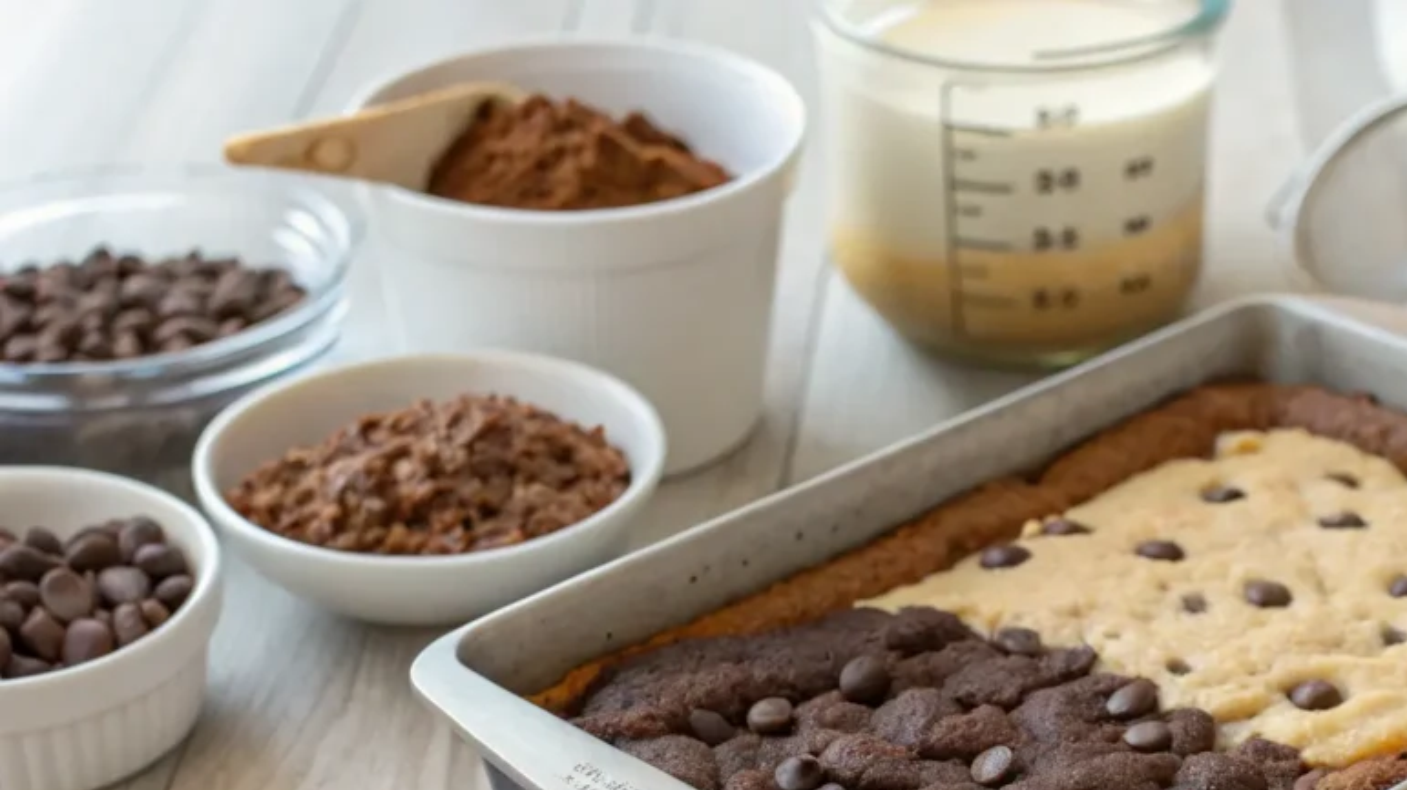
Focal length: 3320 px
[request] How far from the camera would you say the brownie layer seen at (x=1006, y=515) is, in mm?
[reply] 833 millimeters
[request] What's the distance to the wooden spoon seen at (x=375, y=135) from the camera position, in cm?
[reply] 89.8 centimeters
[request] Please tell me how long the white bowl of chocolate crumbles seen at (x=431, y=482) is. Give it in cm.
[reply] 11.7 centimeters
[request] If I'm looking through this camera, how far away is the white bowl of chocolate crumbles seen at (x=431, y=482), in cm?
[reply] 83.7 centimeters
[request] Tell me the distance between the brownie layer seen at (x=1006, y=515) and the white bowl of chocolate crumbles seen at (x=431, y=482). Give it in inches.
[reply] 5.7 inches
